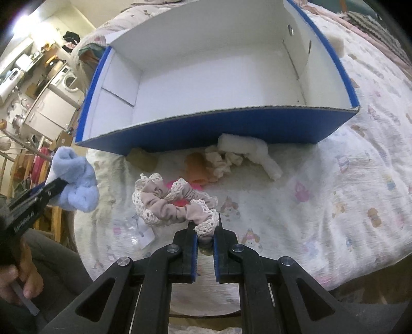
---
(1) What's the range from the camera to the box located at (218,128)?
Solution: About 0.146m.
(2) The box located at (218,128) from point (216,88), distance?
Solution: About 0.132m.
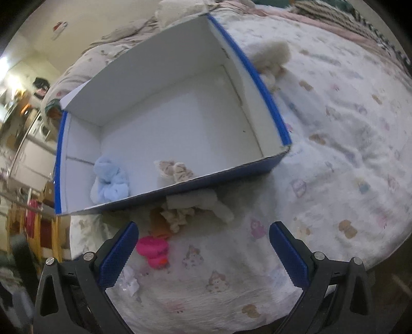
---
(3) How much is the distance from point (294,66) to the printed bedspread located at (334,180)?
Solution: About 0.257m.
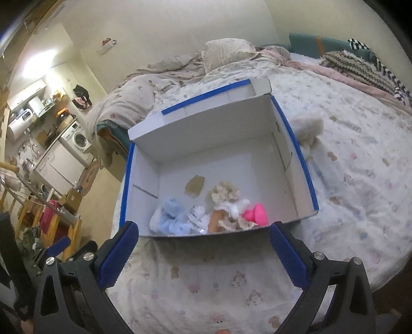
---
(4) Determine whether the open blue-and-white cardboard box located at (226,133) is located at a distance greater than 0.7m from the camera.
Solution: Nope.
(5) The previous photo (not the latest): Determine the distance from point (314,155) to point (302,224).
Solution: About 0.094m.
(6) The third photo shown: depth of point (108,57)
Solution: About 1.101m.
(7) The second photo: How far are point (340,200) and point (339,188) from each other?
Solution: About 0.017m.
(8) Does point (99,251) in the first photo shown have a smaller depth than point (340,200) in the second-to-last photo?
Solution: Nope.
